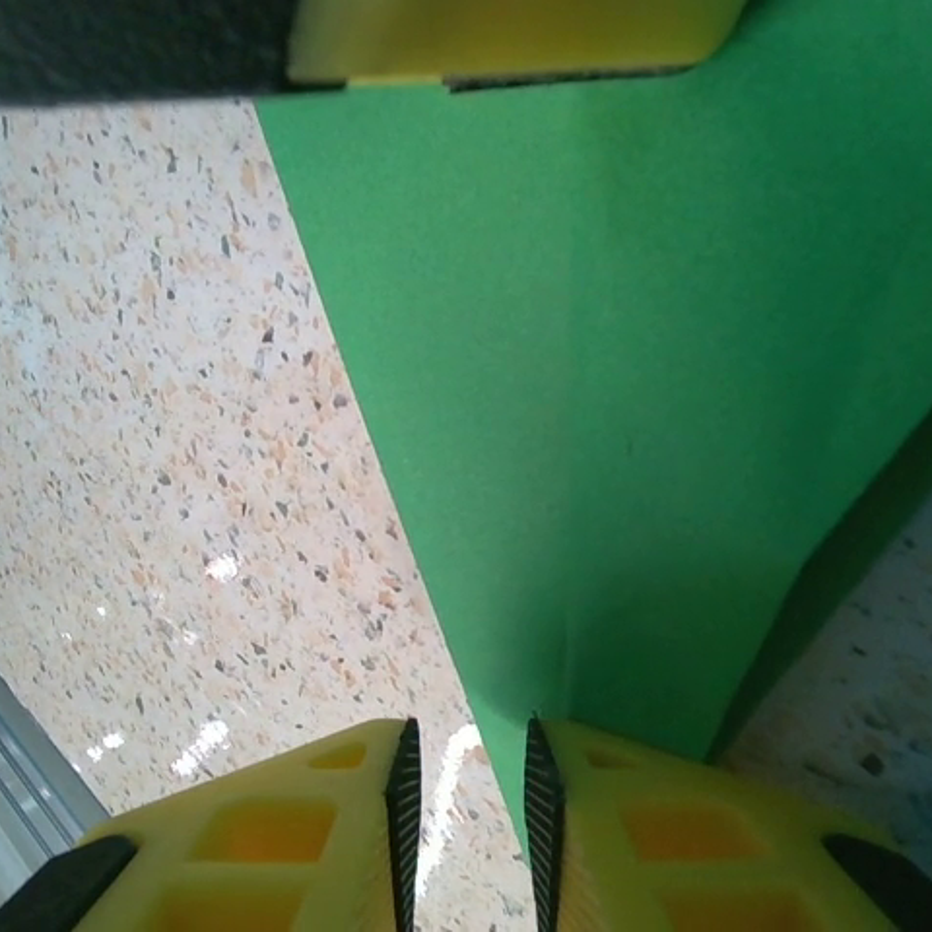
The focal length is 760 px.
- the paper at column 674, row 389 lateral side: right
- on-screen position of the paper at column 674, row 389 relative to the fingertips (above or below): above
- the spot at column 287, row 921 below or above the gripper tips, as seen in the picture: below
